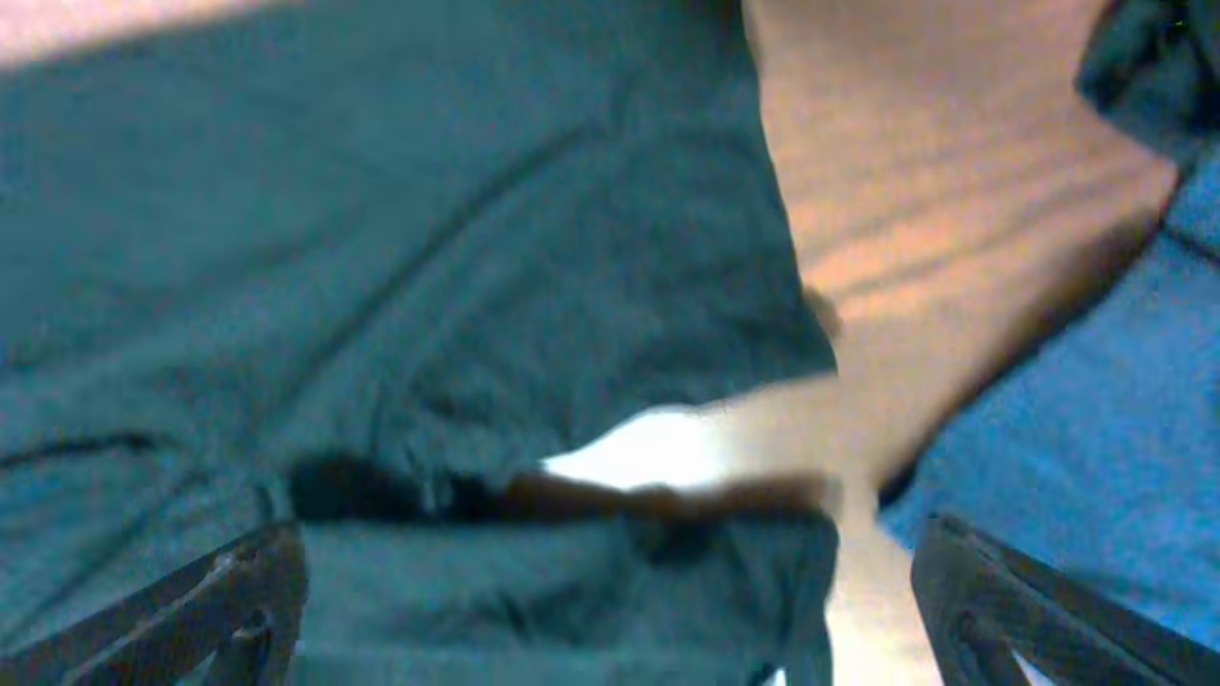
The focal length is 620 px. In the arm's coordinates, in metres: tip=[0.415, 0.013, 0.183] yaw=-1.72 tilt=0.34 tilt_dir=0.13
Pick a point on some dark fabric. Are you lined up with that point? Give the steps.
Dark fabric: pixel (384, 250)
Where the gripper would land: (646, 374)
Error right in the picture ≈ -0.125 m
Error up in the picture ≈ 0.056 m
Picture right, in the arm's axes = (cos(yaw), sin(yaw)) = (cos(-1.72), sin(-1.72)) = (-0.149, -0.989)
Picture up, in the arm's axes = (-sin(yaw), cos(yaw)) = (0.989, -0.149)
Move = error right × picture right + error up × picture up = -0.125 × (-0.149, -0.989) + 0.056 × (0.989, -0.149) = (0.074, 0.115) m
Target = tip + move = (0.415, 0.013) + (0.074, 0.115) = (0.489, 0.128) m
Distance to move = √(0.074² + 0.115²) = 0.137 m
Lined up (within 0.02 m)? 0.137 ≥ 0.02, so no
